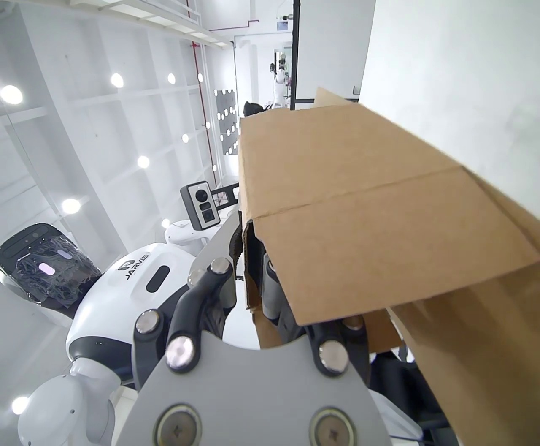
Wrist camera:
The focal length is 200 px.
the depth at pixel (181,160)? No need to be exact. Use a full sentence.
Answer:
Looking through the camera, pixel (181,160) is about 255 inches away.
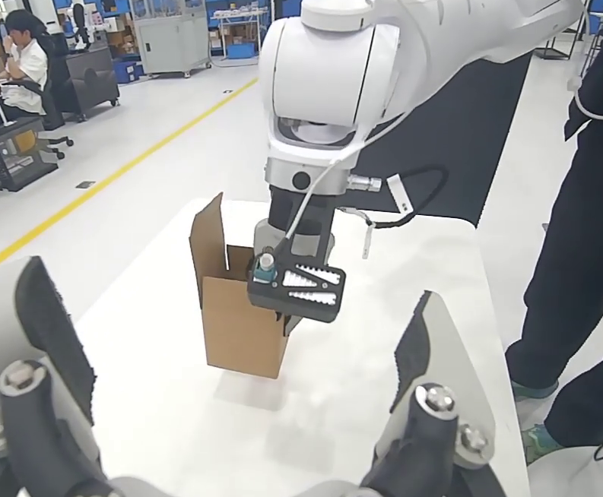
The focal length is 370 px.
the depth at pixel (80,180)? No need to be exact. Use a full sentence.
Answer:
Looking through the camera, pixel (80,180) is about 98 inches away.
